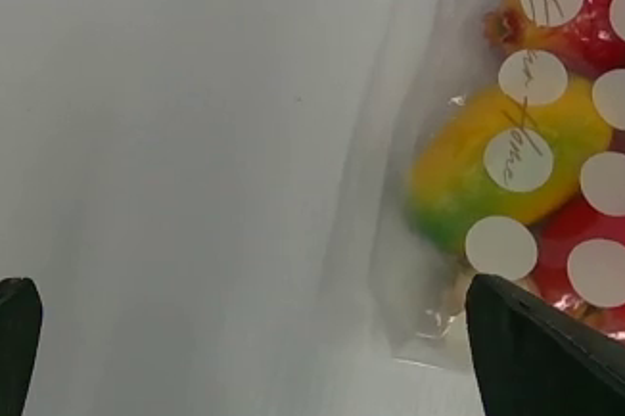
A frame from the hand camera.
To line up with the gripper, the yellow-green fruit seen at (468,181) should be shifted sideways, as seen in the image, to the left.
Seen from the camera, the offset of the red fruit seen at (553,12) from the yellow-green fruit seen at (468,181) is 4.3 cm right, 7.8 cm up and 1.3 cm forward.
